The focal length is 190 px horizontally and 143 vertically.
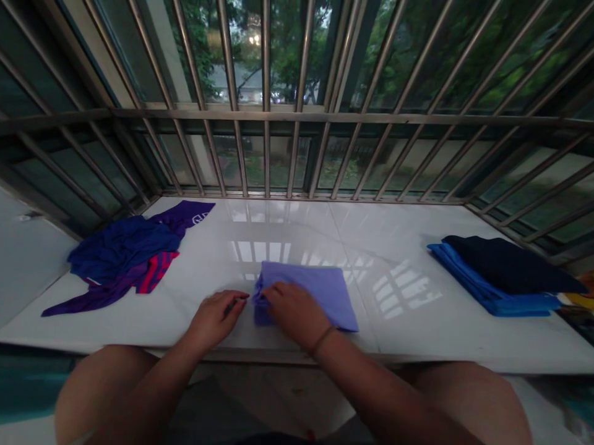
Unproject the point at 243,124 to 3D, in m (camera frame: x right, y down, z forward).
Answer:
(-0.183, -0.442, 0.622)

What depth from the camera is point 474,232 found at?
819 millimetres

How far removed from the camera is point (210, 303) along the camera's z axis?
0.412 metres

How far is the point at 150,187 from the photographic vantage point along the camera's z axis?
2.533 feet

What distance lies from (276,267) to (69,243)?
59.7 cm

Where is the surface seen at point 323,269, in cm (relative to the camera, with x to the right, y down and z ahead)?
(6.7, 16.7, 53.8)

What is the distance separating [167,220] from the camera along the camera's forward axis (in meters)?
0.674

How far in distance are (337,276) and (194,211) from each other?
0.622 meters

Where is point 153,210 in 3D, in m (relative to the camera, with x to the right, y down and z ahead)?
(-0.598, -0.065, 0.734)

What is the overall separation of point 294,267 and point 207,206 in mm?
529

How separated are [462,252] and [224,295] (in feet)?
2.192

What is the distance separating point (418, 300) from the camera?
152.6 centimetres

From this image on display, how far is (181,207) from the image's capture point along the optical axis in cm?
75.3

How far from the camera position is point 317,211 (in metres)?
0.984

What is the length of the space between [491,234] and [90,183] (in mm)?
1422

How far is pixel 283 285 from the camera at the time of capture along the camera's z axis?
41.8cm

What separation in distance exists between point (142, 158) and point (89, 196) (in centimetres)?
31.4

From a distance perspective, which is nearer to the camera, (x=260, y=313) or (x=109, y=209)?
(x=260, y=313)

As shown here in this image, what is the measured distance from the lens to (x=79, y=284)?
452 millimetres
